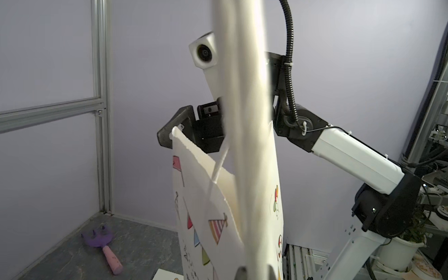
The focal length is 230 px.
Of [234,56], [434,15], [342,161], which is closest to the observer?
[234,56]

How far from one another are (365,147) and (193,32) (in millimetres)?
573

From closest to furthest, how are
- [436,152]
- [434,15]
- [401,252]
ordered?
1. [434,15]
2. [436,152]
3. [401,252]

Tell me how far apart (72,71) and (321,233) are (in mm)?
936

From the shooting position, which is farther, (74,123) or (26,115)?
(74,123)

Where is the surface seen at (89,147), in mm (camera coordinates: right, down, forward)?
(-445, 28, 826)

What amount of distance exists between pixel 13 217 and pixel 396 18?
110.3 cm

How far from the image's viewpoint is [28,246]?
66.4 centimetres

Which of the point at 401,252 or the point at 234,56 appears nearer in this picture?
the point at 234,56

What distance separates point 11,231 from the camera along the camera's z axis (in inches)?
24.30

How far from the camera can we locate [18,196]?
622 mm

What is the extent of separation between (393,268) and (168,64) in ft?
3.292

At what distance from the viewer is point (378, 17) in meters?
0.595

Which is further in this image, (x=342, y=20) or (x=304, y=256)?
(x=304, y=256)

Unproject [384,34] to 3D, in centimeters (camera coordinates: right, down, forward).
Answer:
(44.9, -27.4, 60.0)

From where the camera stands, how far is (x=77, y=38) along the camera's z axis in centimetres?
71.1

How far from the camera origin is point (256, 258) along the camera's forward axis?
0.228 ft

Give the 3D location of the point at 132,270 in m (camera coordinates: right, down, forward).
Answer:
(-0.257, 0.352, 0.676)

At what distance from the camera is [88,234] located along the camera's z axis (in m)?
0.777

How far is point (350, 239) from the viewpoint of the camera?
42.5 cm

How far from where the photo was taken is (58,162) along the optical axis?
71.7 centimetres

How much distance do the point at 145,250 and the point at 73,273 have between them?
0.604ft

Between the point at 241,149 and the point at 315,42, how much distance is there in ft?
2.252
